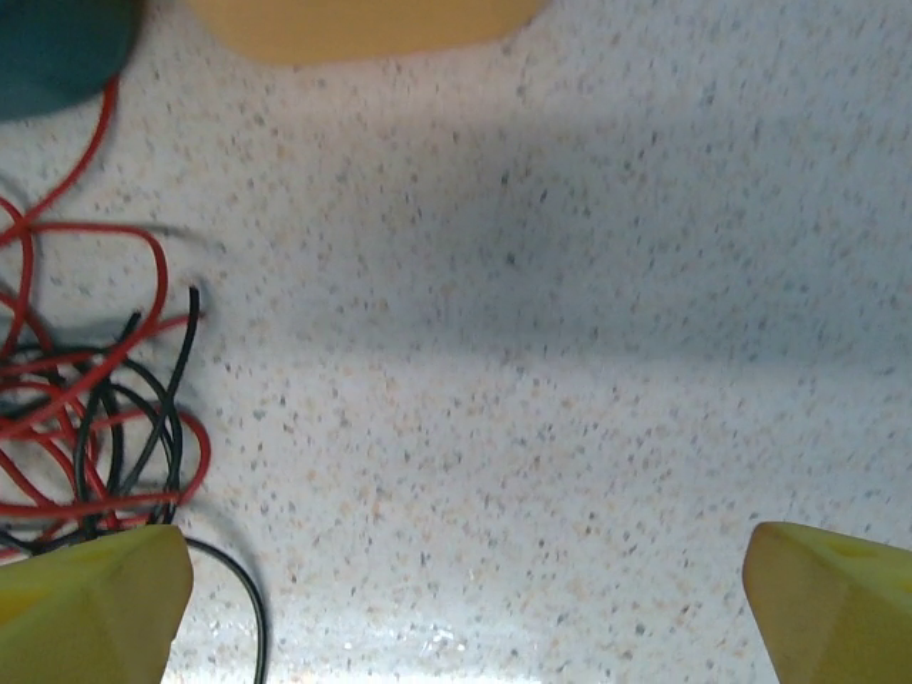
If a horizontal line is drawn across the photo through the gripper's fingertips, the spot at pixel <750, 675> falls below it.
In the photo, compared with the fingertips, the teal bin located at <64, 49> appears higher.
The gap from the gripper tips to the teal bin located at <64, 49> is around 0.206 m.
